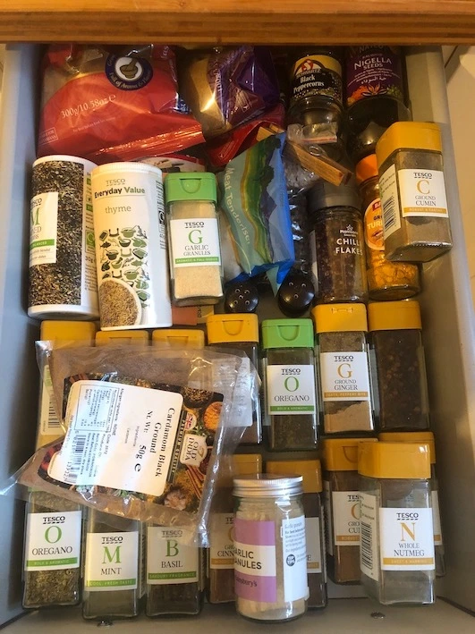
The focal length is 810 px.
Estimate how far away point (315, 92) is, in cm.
62.6
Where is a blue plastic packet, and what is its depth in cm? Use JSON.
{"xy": [258, 208], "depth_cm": 60.9}
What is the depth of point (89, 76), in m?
0.620
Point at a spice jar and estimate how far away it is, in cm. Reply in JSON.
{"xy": [395, 521], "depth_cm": 52.2}
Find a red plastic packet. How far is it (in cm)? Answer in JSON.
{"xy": [113, 104], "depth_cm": 61.7}
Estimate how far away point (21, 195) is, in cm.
59.5
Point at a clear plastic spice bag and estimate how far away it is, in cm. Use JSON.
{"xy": [143, 430], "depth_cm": 55.2}
